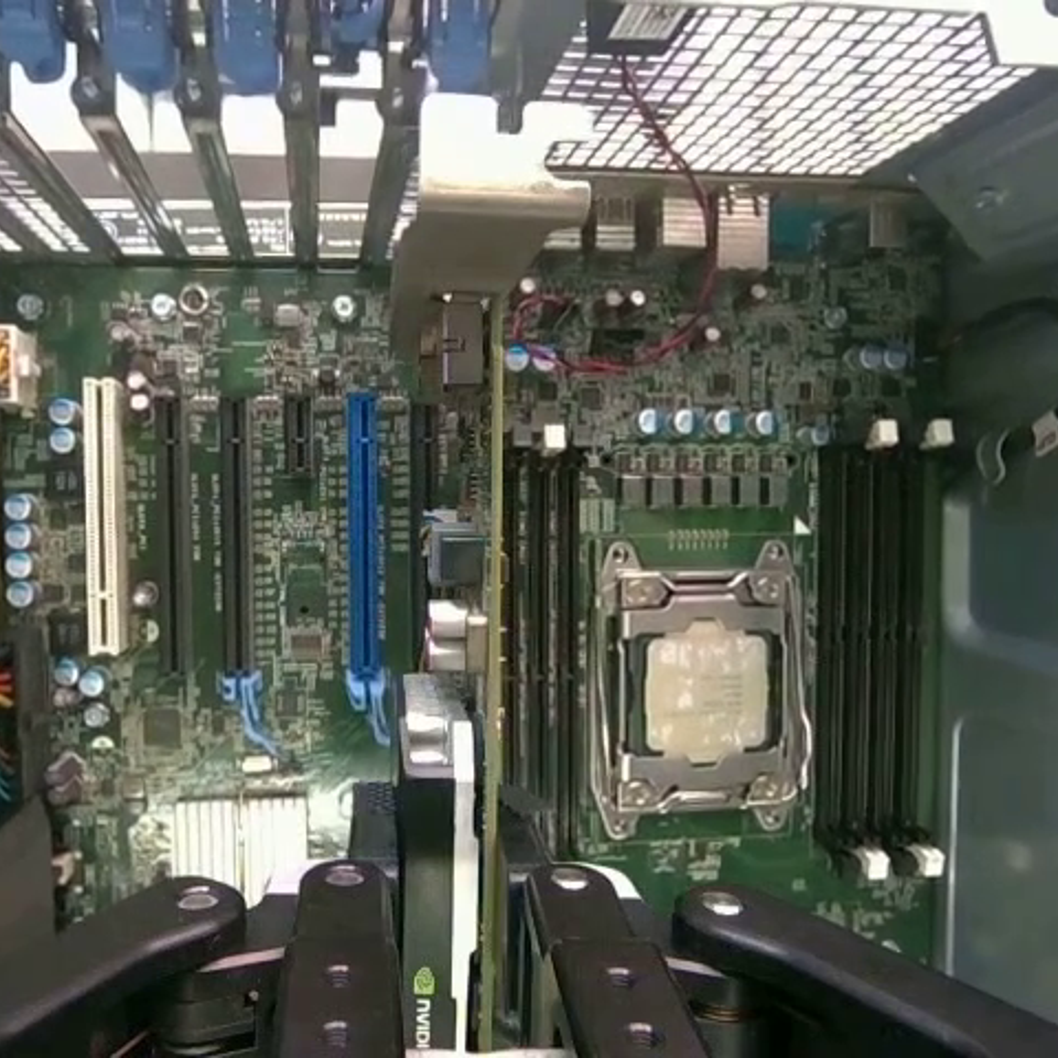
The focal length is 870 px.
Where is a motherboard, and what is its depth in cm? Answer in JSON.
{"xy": [250, 497], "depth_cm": 28.3}
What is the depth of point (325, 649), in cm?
28.7
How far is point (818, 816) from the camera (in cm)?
30.3
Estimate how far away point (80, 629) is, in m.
0.276
